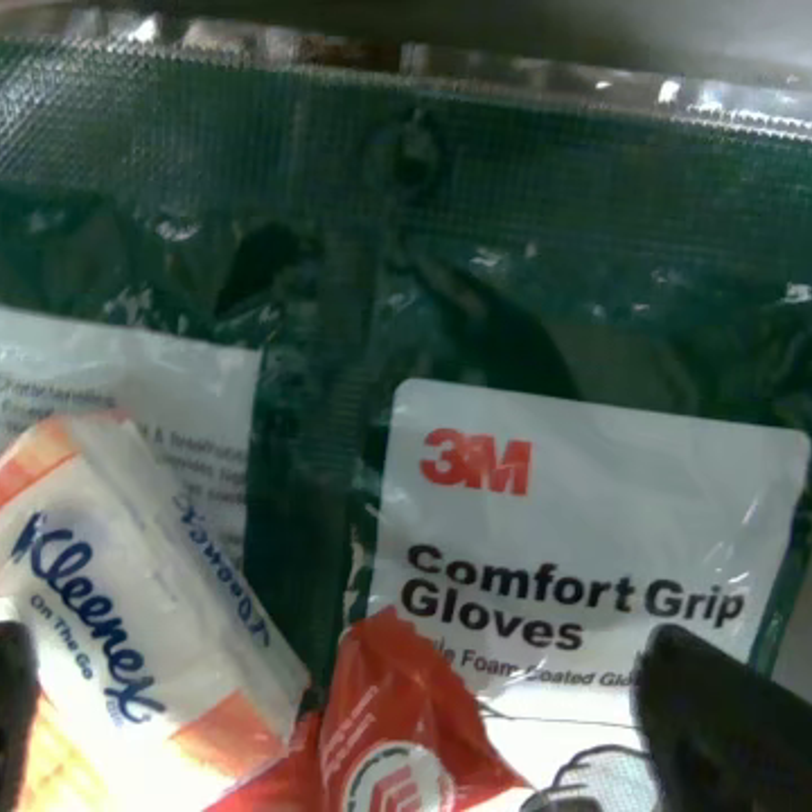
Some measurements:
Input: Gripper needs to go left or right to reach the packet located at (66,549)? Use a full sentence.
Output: Relative to the end effector, the packet located at (66,549) falls on the left.
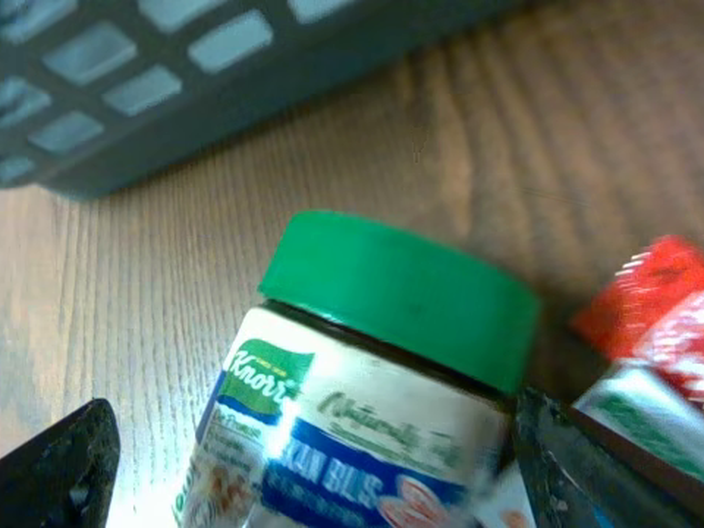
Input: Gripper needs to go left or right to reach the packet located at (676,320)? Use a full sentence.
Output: Relative to the end effector, the packet located at (676,320) falls on the right.
